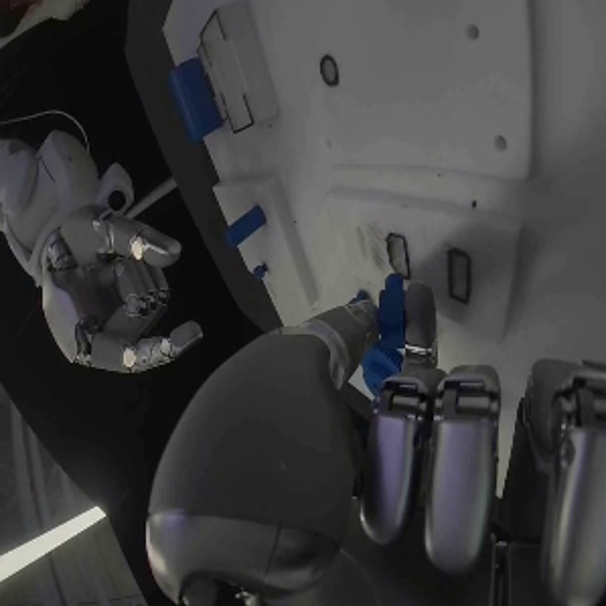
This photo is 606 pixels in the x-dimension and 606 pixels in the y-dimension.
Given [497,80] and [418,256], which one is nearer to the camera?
[497,80]

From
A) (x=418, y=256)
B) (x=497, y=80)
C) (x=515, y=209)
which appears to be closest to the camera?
(x=497, y=80)

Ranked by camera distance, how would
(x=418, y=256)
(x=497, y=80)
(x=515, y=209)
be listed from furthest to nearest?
(x=418, y=256) > (x=515, y=209) > (x=497, y=80)

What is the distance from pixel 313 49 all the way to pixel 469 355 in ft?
0.525

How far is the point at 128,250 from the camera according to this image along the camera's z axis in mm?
233

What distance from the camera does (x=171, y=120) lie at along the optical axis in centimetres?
39.8

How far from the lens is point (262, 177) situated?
237 millimetres

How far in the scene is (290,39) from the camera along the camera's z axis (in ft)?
0.441

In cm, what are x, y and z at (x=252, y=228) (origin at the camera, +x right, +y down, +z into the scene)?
(-4.6, -5.3, 24.5)

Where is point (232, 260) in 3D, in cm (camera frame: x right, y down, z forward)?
(-13.1, -6.3, 50.5)

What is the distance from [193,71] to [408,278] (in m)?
0.230

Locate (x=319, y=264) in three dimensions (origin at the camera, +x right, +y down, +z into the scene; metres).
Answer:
(0.014, -0.027, 0.240)

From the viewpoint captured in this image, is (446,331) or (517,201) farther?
(446,331)

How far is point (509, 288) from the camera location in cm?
9.3

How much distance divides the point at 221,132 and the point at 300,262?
138 mm

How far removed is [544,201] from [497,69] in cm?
4.2

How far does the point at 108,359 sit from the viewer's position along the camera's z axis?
0.220 m

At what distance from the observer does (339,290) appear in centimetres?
23.4

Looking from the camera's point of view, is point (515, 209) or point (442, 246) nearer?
point (515, 209)

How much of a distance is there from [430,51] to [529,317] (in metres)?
0.099

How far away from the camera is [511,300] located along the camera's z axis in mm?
104

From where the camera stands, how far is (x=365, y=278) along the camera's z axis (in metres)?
0.182

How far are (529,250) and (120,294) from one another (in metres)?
0.311
